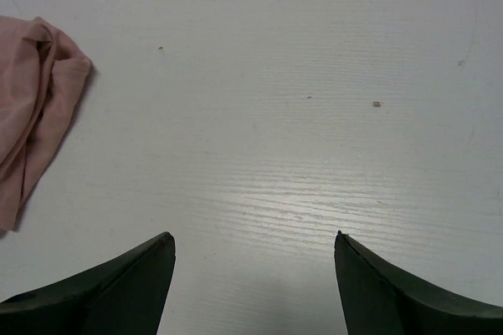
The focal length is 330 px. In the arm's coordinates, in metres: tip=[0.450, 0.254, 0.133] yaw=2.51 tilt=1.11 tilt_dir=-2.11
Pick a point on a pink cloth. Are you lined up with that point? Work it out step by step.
Pink cloth: at (43, 67)
Where the gripper would land if it went straight down: (287, 256)
Gap right in the image ≈ -0.219 m
Gap up in the image ≈ 0.171 m
Image right, in the arm's axes = (cos(yaw), sin(yaw)) = (cos(2.51), sin(2.51)) = (-0.807, 0.590)
Image up, in the arm's axes = (-sin(yaw), cos(yaw)) = (-0.590, -0.807)
Move = gap right × image right + gap up × image up = -0.219 × (-0.807, 0.590) + 0.171 × (-0.590, -0.807) = (0.076, -0.267) m
Goal = tip + move = (0.450, 0.254) + (0.076, -0.267) = (0.526, -0.013) m
Distance to move = √(0.076² + (-0.267)²) = 0.278 m
Lined up (within 0.02 m)? 0.278 ≥ 0.02, so no
